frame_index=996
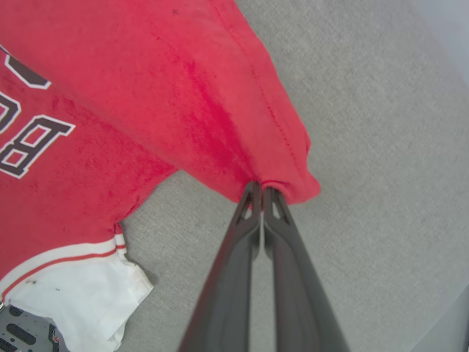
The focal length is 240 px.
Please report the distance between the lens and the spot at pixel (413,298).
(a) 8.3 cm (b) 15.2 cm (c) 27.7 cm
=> (c) 27.7 cm
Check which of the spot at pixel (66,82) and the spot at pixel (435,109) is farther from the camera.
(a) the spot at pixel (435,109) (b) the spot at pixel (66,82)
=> (a) the spot at pixel (435,109)
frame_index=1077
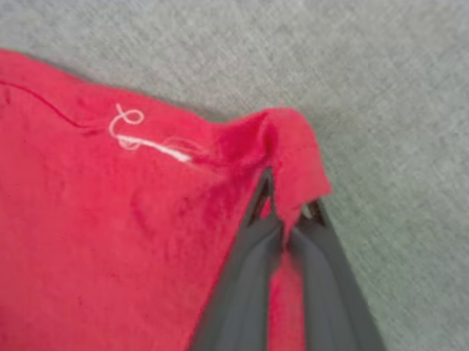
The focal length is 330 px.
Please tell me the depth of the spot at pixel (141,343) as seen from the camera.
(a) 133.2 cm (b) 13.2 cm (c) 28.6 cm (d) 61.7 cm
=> (b) 13.2 cm
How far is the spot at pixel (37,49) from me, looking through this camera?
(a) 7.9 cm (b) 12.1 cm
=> (b) 12.1 cm
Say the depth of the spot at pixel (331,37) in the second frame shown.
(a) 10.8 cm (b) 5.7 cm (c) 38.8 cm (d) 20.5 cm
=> (a) 10.8 cm
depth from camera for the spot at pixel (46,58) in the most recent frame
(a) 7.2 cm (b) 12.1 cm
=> (b) 12.1 cm
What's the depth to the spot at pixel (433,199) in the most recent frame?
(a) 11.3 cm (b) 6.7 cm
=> (a) 11.3 cm
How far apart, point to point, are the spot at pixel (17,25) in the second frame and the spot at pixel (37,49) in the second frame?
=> 1.1 cm
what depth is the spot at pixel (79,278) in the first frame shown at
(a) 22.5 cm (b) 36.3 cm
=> (a) 22.5 cm
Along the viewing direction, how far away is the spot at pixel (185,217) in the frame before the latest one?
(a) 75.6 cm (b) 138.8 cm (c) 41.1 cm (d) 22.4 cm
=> (d) 22.4 cm
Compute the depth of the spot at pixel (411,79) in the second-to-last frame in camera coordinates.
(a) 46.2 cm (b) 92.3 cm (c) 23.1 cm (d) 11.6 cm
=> (c) 23.1 cm
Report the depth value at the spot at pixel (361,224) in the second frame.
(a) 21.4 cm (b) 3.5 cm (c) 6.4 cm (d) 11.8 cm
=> (d) 11.8 cm
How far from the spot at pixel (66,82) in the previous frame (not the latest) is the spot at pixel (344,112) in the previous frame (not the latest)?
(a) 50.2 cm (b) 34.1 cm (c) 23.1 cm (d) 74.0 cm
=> (c) 23.1 cm
